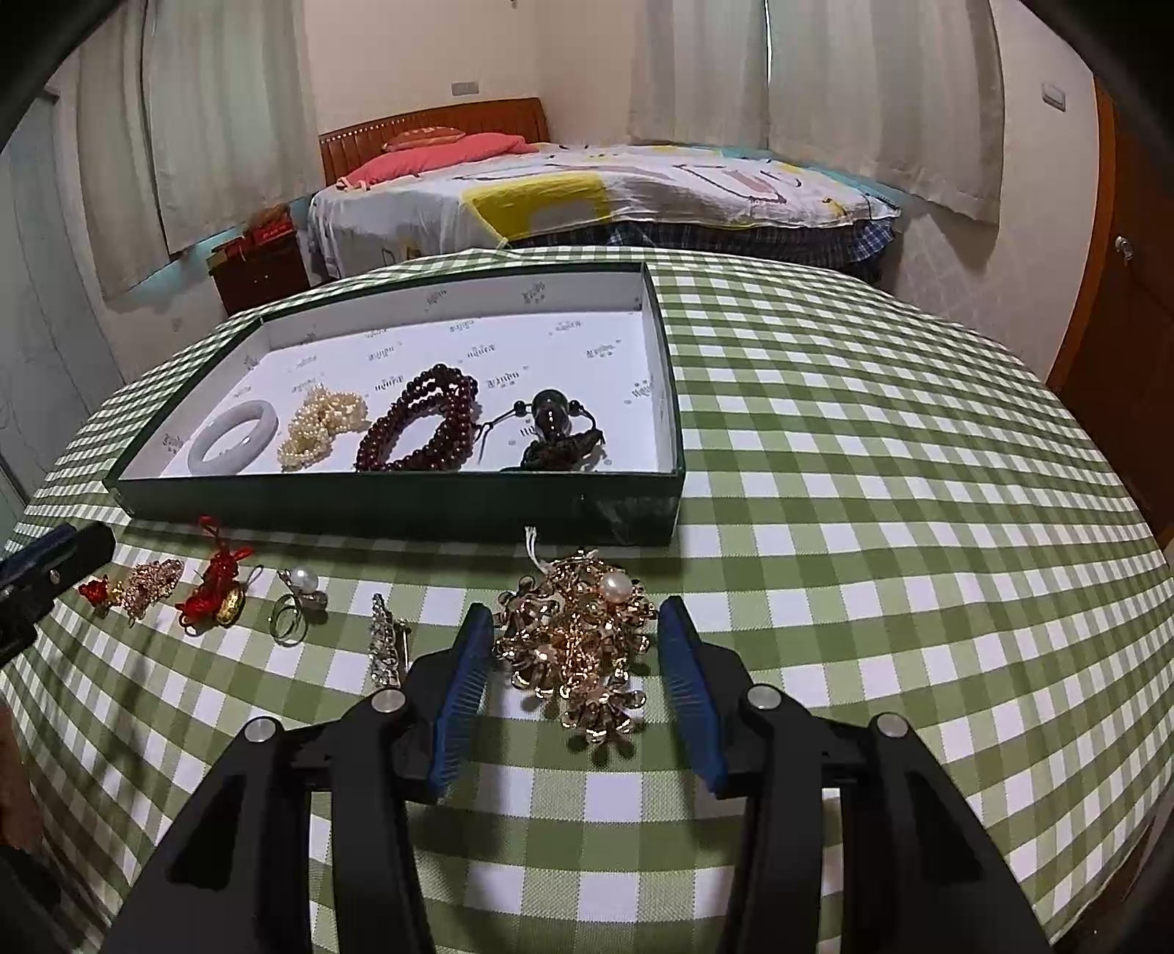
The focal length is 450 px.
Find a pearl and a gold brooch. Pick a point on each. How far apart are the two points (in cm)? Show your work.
Pearl: at (613, 584), depth ≈ 12.3 cm
Gold brooch: at (572, 627), depth ≈ 12.1 cm
Offset in the image plane ≈ 1.6 cm
Depth offset = 12.3 - 12.1 = 0.2 cm
Total distance = √(offset in the image plane² + depth offset²) = √(1.6² + 0.2²) = 1.6 cm
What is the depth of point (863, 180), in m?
0.94
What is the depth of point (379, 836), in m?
0.05
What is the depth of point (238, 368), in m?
0.28
